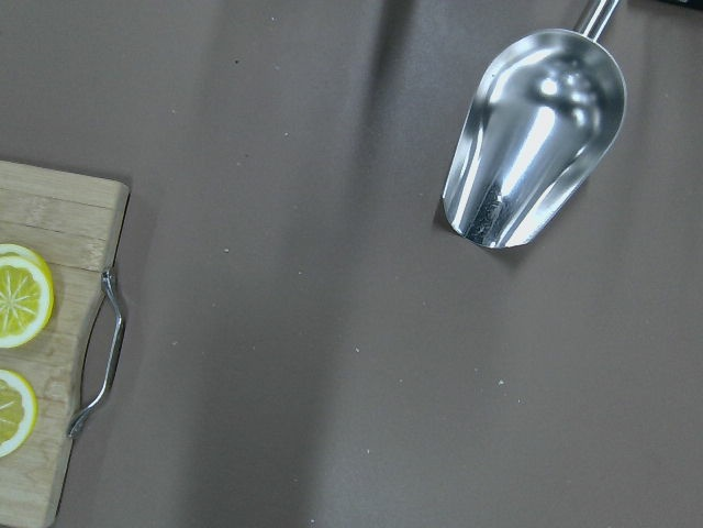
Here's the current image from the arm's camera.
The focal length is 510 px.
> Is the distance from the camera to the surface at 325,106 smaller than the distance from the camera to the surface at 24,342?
no
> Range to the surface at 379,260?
around 0.363 meters
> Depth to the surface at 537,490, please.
around 0.344 meters
